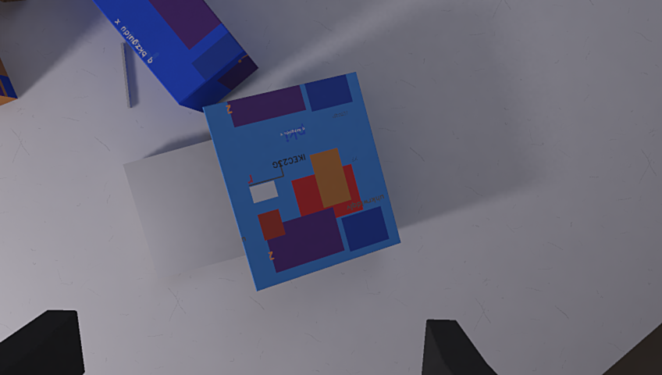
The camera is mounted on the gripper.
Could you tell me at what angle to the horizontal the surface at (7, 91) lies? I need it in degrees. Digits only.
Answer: 90
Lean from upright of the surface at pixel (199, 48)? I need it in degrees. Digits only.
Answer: 90
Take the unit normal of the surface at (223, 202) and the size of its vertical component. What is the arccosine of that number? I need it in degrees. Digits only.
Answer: 0
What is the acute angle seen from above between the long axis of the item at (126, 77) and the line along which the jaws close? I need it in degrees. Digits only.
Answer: 84
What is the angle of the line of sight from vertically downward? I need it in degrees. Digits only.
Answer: 4
